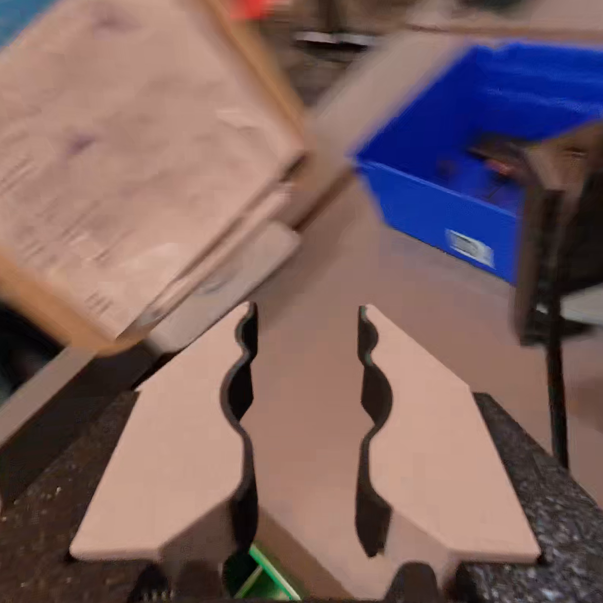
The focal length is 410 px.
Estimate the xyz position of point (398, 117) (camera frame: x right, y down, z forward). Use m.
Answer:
(0.106, -0.195, 0.482)

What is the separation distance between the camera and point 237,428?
8.5cm

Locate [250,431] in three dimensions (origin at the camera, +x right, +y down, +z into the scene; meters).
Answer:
(-0.054, 0.139, 0.417)

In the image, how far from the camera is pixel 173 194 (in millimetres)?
426

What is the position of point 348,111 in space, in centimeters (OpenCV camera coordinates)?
(7.6, -29.7, 71.1)

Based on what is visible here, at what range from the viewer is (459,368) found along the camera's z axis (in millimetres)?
382

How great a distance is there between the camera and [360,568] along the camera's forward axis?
306 millimetres

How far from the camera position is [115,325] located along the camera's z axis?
408 millimetres

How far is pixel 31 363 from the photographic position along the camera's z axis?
1.80 metres

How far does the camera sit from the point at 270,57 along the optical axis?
9.153ft

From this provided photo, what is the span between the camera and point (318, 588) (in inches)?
12.03

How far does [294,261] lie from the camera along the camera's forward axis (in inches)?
21.59
